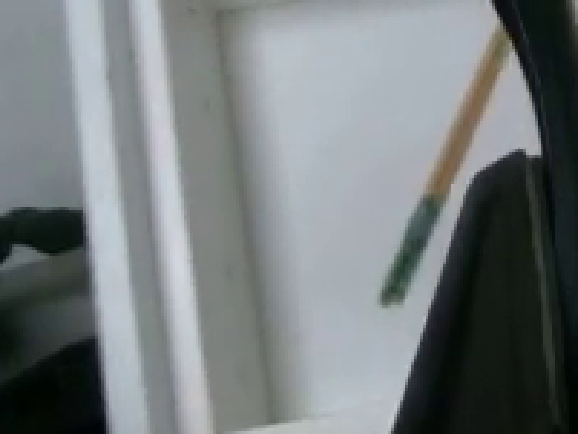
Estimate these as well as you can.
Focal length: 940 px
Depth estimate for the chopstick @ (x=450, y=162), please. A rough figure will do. 594 millimeters
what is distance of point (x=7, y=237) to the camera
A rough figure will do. 834 millimeters
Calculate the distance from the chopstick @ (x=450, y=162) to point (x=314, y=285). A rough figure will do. 117 millimeters
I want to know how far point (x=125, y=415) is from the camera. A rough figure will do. 451 millimeters
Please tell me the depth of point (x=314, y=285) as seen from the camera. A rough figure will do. 610 millimeters
